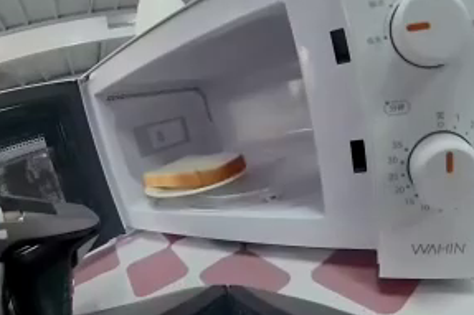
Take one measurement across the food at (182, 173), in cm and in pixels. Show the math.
Physical size ≈ 14.6 cm
Opposite edges: (143, 177), (245, 167)
Size in the image = √((245 - 143)² + (177 - 167)²) = 102 px
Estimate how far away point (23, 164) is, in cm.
26.6
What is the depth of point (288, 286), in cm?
19.9
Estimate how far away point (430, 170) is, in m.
0.109
